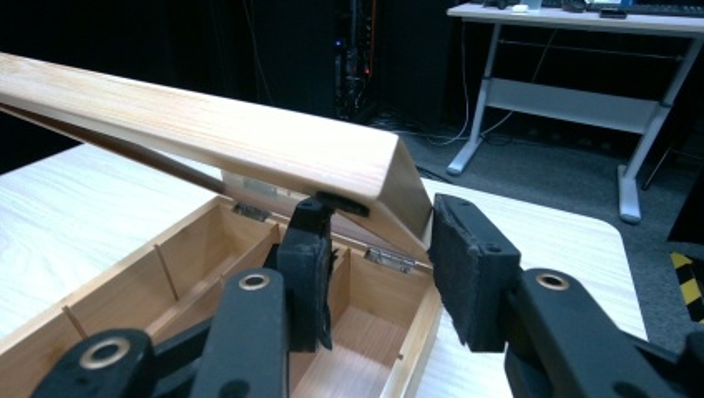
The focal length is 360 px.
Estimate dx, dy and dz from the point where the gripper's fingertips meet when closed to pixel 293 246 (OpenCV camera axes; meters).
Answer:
(-0.021, 0.003, -0.039)

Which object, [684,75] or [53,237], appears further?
[684,75]

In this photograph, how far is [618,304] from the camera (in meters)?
0.341

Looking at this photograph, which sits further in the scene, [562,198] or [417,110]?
[417,110]

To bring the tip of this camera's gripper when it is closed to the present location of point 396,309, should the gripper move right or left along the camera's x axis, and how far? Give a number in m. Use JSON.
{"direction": "right", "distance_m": 0.028}

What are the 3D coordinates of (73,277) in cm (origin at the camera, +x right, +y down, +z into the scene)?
(-27.7, 7.9, 35.7)

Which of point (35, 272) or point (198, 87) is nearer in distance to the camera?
point (35, 272)

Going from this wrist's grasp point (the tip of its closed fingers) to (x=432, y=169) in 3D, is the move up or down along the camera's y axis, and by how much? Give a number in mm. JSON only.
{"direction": "up", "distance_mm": 152}

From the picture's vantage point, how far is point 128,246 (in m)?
0.397

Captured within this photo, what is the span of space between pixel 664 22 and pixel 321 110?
1.396 metres

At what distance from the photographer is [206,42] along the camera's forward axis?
5.321ft

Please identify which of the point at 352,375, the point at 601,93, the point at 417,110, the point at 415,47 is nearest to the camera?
the point at 352,375

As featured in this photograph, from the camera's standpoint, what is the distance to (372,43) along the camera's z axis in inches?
82.92

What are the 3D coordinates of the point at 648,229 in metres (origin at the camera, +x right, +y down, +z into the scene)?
(1.206, 0.127, 1.454)

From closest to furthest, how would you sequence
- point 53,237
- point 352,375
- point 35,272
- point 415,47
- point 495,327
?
point 495,327 < point 352,375 < point 35,272 < point 53,237 < point 415,47

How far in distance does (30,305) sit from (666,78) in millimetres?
2068

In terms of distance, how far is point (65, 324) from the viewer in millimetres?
235

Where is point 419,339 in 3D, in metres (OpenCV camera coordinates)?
(0.041, 0.086, 0.219)

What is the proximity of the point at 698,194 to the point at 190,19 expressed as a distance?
2096mm

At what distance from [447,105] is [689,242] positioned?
1.302 meters

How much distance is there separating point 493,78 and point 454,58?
308 mm

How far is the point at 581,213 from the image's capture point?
154.3 centimetres

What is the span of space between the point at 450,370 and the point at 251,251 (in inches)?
7.21

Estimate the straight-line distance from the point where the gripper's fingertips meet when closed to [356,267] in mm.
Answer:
186

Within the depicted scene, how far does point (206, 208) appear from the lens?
325 mm

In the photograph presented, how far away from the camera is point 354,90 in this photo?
2.119 m

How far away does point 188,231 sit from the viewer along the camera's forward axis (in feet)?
1.012
